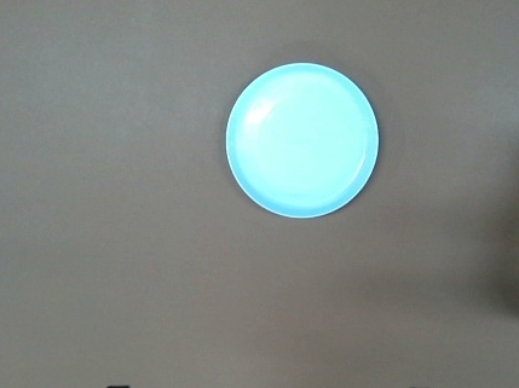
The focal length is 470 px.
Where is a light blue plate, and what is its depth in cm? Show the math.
Location: (301, 144)
Endpoints: (302, 63), (302, 216)
Span in pixels = 216 − 63 = 153 px
Physical span ≈ 18.4 cm
Distance from the camera = focal length × physical span / span in pixels = 470 × 18.4 / 153 = 56.5 cm
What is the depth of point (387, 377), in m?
0.643
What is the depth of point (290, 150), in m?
0.581
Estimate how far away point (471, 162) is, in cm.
58.4
